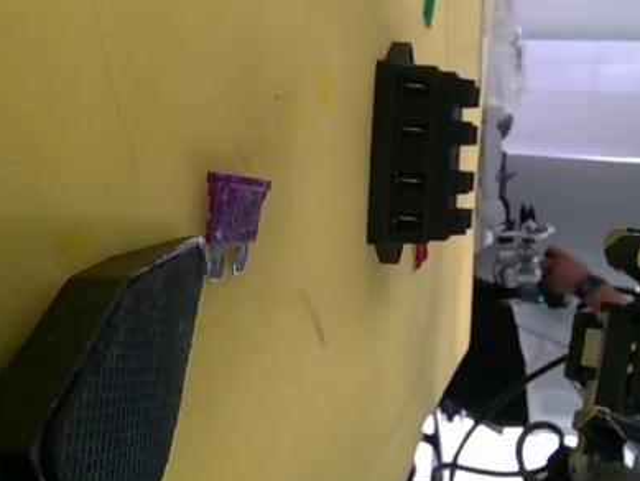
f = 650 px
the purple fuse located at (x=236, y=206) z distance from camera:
5.1 in
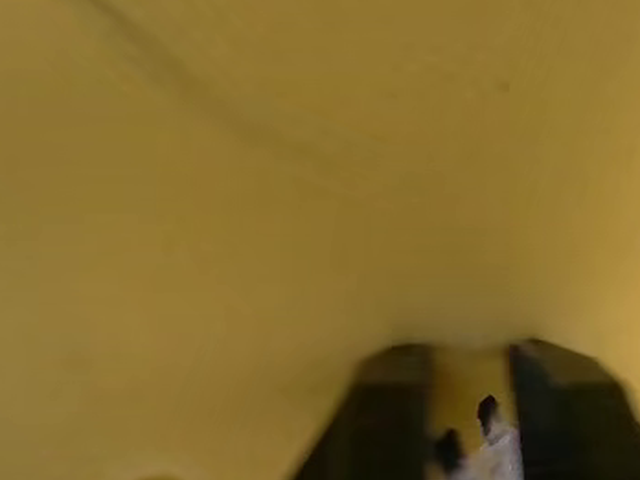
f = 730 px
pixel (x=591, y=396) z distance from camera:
3.0 in
